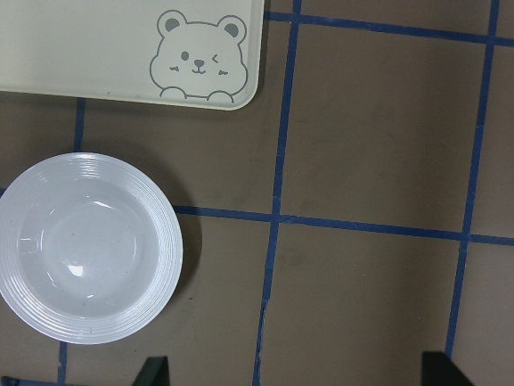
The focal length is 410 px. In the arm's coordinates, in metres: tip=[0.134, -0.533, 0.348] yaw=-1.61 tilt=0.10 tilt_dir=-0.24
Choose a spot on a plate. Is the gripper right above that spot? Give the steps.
Plate: pixel (86, 244)
Going straight down, the gripper lands at: (267, 255)
Offset right in the image ≈ -0.220 m
Offset up in the image ≈ 0.019 m
Image right, in the arm's axes = (cos(yaw), sin(yaw)) = (cos(-1.61), sin(-1.61)) = (-0.039, -0.999)
Image up, in the arm's axes = (-sin(yaw), cos(yaw)) = (0.999, -0.039)
Move = offset right × image right + offset up × image up = -0.220 × (-0.039, -0.999) + 0.019 × (0.999, -0.039) = (0.028, 0.219) m
New position = tip + move = (0.134, -0.533) + (0.028, 0.219) = (0.162, -0.314) m
Length of the move = √(0.028² + 0.219²) = 0.221 m
Lined up (within 0.02 m)? 0.221 ≥ 0.02, so no
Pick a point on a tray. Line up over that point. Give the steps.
Tray: pixel (177, 53)
Going straight down, the gripper lands at: (267, 255)
Offset right in the image ≈ -0.102 m
Offset up in the image ≈ 0.245 m
Image right, in the arm's axes = (cos(yaw), sin(yaw)) = (cos(-1.61), sin(-1.61)) = (-0.039, -0.999)
Image up, in the arm's axes = (-sin(yaw), cos(yaw)) = (0.999, -0.039)
Move = offset right × image right + offset up × image up = -0.102 × (-0.039, -0.999) + 0.245 × (0.999, -0.039) = (0.249, 0.092) m
New position = tip + move = (0.134, -0.533) + (0.249, 0.092) = (0.383, -0.441) m
Length of the move = √(0.249² + 0.092²) = 0.265 m
Already lined up (within 0.02 m)? 0.265 ≥ 0.02, so no
